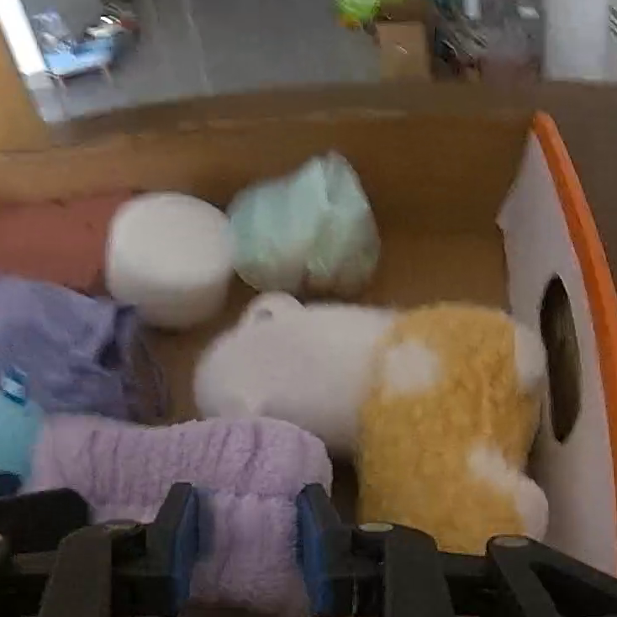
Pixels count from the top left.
Query: For a loop over y counting up from 0 in top-left-origin pixel coordinates, which is reached first, the white soft ball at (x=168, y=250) or the plush animal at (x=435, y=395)?
(1) the white soft ball
(2) the plush animal
Result: (1) the white soft ball
Query: Moving your eyes upward from the bottom of the picture, which do you hit first: the plush animal or the white soft ball?
(1) the white soft ball
(2) the plush animal
Result: (2) the plush animal
Query: If a flash went off at the camera, which object would its light reach last, the plush animal or the white soft ball?
(1) the plush animal
(2) the white soft ball
Result: (2) the white soft ball
Query: At a constant speed, which of the white soft ball or the plush animal would the camera reach sooner if heading straight for it?
(1) the plush animal
(2) the white soft ball
Result: (1) the plush animal
Query: As a diptych made by cutting this image in two, which panel shows the white soft ball, right or left?
(1) left
(2) right
Result: (1) left
Query: Which way does the white soft ball slide in the picture if it's pulled away from the plush animal, left or right?
(1) left
(2) right
Result: (1) left
